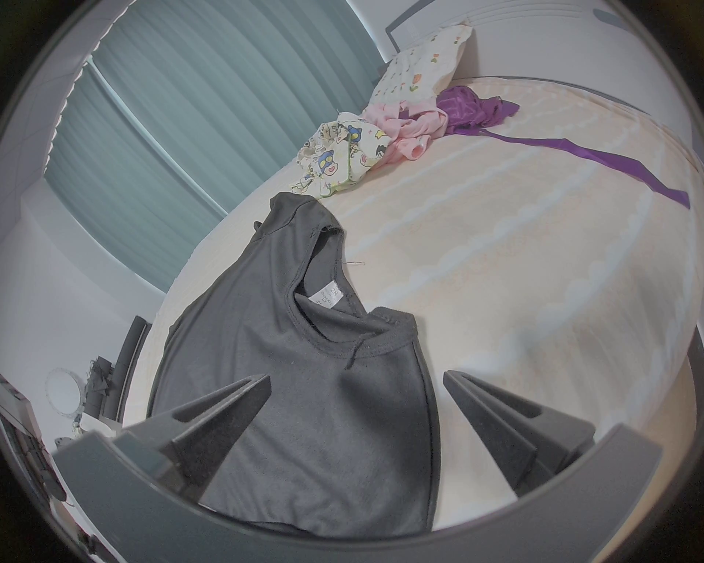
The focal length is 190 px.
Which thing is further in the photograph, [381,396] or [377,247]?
[377,247]

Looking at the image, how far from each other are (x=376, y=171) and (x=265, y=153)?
1.44 meters

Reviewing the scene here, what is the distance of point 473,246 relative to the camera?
0.14 metres

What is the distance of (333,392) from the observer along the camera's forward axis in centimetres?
12.1

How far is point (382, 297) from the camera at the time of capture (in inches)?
6.04

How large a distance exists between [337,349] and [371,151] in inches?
11.21

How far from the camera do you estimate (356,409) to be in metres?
0.11

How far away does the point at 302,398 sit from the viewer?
13.0 centimetres

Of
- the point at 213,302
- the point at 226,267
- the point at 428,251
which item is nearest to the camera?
the point at 428,251

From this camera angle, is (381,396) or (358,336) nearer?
(381,396)

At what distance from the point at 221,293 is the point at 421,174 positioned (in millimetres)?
400

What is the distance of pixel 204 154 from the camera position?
1097 millimetres

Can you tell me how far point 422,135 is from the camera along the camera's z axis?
0.27 meters

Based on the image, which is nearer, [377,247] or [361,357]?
[361,357]

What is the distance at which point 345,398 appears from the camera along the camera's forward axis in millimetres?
114

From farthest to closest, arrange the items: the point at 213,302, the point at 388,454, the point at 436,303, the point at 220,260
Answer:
the point at 220,260
the point at 213,302
the point at 436,303
the point at 388,454

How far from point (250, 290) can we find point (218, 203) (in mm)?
1700

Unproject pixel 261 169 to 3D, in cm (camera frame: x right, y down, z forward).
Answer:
(-73.3, -91.5, 132.6)

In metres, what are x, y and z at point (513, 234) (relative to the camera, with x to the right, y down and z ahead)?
(0.129, -0.038, 0.121)

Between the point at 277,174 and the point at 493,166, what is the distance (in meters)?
1.13

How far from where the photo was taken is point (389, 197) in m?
0.23

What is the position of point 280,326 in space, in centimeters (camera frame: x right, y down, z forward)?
(-7.4, 4.6, 18.8)

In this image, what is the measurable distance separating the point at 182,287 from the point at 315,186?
0.80 meters
